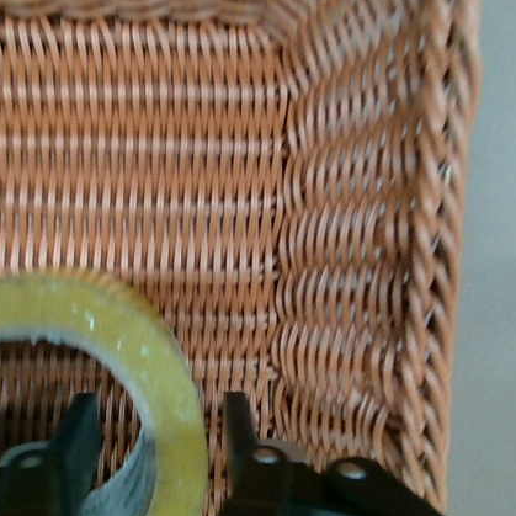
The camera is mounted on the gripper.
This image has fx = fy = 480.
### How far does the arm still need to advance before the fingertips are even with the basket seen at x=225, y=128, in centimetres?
3.0 centimetres along the approach axis.

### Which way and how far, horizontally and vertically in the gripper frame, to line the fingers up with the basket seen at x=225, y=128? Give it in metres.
The gripper should go 0.024 metres right and 0.101 metres up.

